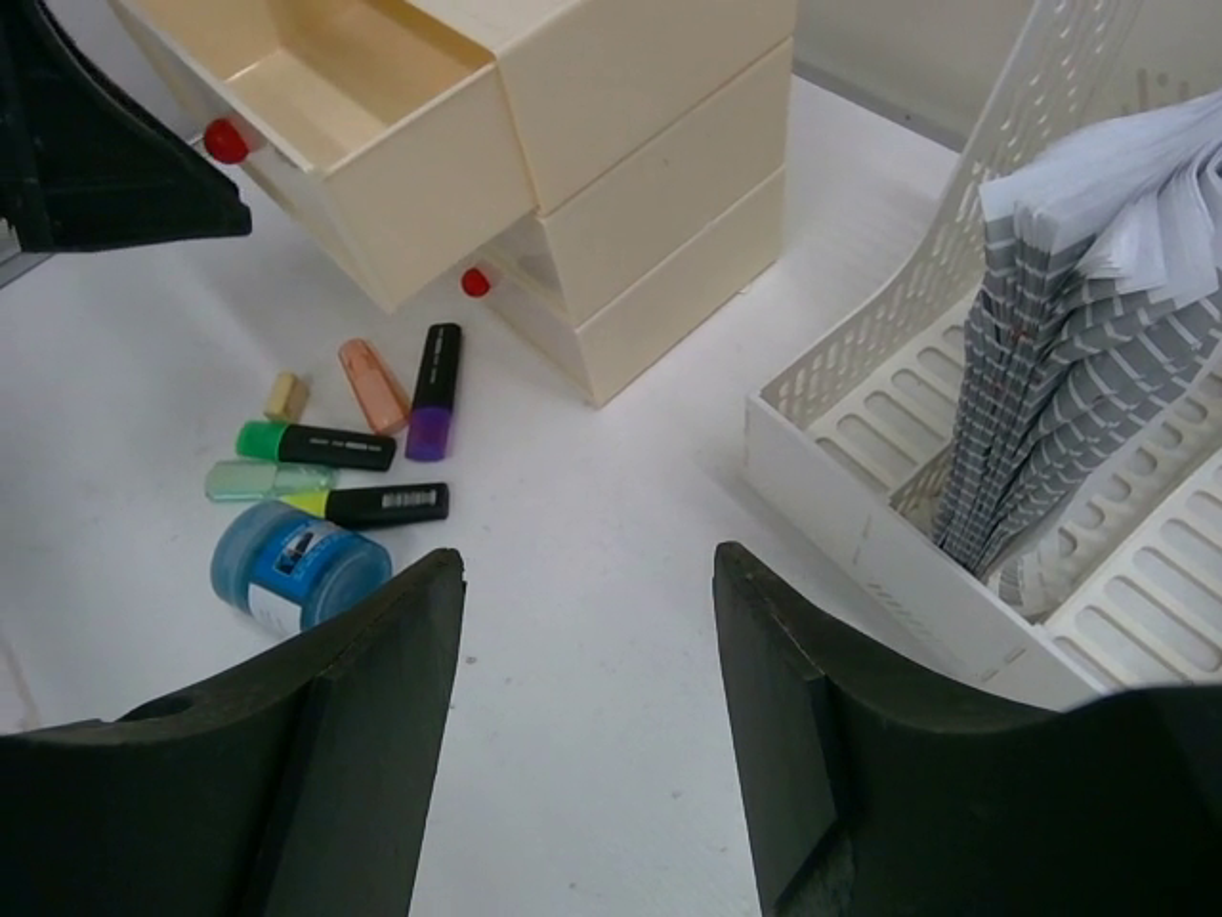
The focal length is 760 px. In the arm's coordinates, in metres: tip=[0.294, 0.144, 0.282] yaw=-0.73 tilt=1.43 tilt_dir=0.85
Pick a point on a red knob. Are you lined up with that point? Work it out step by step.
Red knob: pixel (226, 148)
Where the gripper would land, going straight down: (665, 782)
Error right in the picture: about -0.169 m
Error up in the picture: about 0.231 m
Picture right, in the arm's axes = (cos(yaw), sin(yaw)) = (cos(-0.73), sin(-0.73)) = (0.745, -0.667)
Picture up, in the arm's axes = (-sin(yaw), cos(yaw)) = (0.667, 0.745)
Move = error right * picture right + error up * picture up = -0.169 * (0.745, -0.667) + 0.231 * (0.667, 0.745) = (0.028, 0.285) m
New position = tip + move = (0.294, 0.144) + (0.028, 0.285) = (0.322, 0.429) m
Distance to move = sqrt(0.028^2 + 0.285^2) = 0.286 m
Lined up (within 0.02 m)? 0.286 >= 0.02, so no
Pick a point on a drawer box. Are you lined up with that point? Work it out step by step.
Drawer box: pixel (583, 253)
Where the gripper would land, going straight down: (665, 782)
Error right in the picture: about -0.022 m
Error up in the picture: about 0.222 m
Picture right, in the arm's axes = (cos(yaw), sin(yaw)) = (cos(-0.73), sin(-0.73)) = (0.745, -0.667)
Picture up, in the arm's axes = (-sin(yaw), cos(yaw)) = (0.667, 0.745)
Move = error right * picture right + error up * picture up = -0.022 * (0.745, -0.667) + 0.222 * (0.667, 0.745) = (0.132, 0.180) m
New position = tip + move = (0.294, 0.144) + (0.132, 0.180) = (0.426, 0.324) m
Distance to move = sqrt(0.132^2 + 0.180^2) = 0.223 m
Lined up (within 0.02 m)? 0.223 >= 0.02, so no
